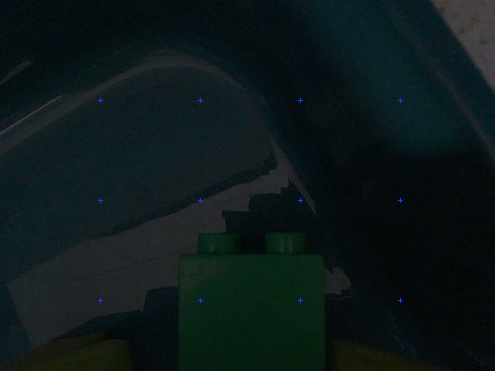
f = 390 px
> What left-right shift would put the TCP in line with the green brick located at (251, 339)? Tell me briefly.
Estimate: 0.5 cm to the right.
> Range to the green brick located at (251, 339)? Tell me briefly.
The camera is 8.0 cm from the green brick located at (251, 339).
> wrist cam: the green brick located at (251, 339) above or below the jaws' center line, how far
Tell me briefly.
You need 1.4 cm up.
